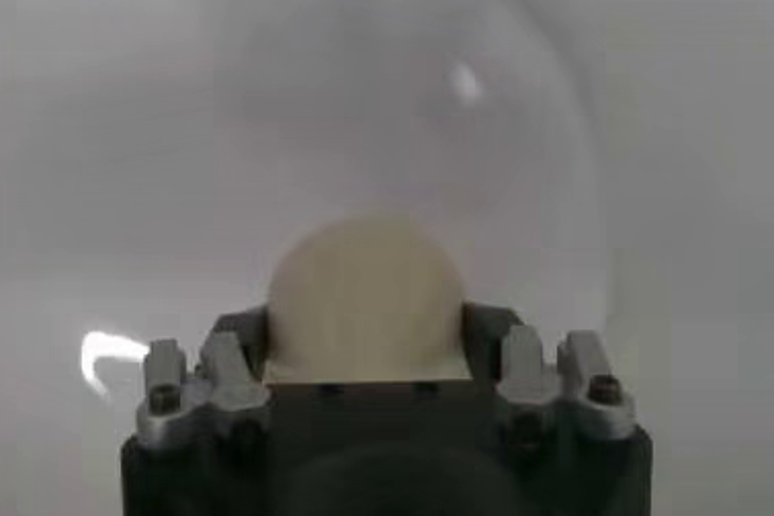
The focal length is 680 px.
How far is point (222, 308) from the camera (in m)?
0.315
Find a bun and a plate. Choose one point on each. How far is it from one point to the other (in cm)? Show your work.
Bun: at (365, 297), depth ≈ 22.7 cm
Plate: at (56, 201), depth ≈ 30.3 cm
Difference in the image plane ≈ 14.1 cm
Depth difference = 30.3 − 22.7 = 7.6 cm
Distance = √(difference in the image plane² + depth difference²) = √(14.1² + 7.6²) = 16.0 cm
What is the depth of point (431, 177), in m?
0.326
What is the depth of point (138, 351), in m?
0.309
